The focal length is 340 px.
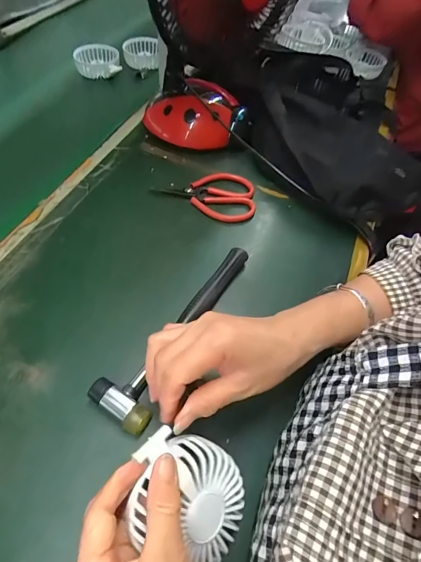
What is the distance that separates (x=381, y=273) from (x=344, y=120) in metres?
0.26

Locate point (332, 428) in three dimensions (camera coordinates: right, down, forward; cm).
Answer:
(7.1, 8.6, 20.1)

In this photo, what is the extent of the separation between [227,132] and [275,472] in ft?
1.48

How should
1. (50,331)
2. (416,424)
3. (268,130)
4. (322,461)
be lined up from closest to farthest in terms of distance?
(322,461)
(416,424)
(50,331)
(268,130)

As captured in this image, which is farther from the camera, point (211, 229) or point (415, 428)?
point (211, 229)

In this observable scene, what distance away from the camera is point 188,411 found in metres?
0.25

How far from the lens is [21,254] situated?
0.40m

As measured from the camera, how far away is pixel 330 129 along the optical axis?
0.46 m

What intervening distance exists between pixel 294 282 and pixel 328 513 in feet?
1.15

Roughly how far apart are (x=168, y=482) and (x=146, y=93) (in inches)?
28.30

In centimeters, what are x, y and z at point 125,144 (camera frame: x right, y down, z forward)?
(-13.7, -21.9, 53.3)

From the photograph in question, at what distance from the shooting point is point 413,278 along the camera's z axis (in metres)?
0.32

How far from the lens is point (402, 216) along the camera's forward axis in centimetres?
47.2

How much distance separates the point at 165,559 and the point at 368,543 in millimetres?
109

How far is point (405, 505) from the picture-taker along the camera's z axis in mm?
193

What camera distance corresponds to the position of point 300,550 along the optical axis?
16.6 cm

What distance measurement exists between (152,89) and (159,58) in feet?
0.25

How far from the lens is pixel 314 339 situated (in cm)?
27.7

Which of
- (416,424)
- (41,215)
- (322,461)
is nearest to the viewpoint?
(322,461)

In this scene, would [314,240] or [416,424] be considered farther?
[314,240]

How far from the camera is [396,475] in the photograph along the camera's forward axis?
203 millimetres

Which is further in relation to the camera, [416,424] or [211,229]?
[211,229]

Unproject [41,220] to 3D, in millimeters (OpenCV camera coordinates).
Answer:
(-220, -79, 430)
